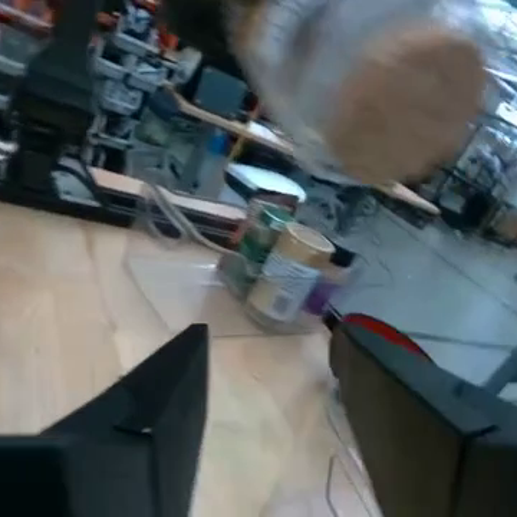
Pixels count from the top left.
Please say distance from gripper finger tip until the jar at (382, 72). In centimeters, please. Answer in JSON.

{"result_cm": 6.2}

